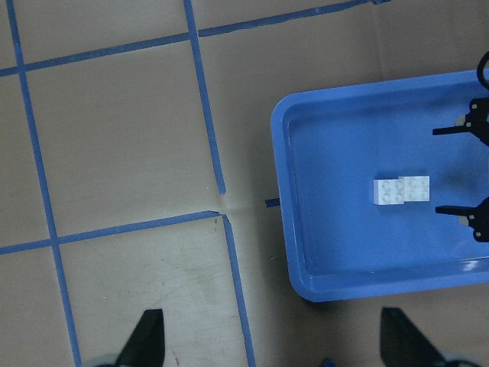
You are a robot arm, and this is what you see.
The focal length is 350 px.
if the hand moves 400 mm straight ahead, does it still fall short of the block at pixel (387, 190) Nope.
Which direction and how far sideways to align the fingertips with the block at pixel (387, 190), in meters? right by 0.165
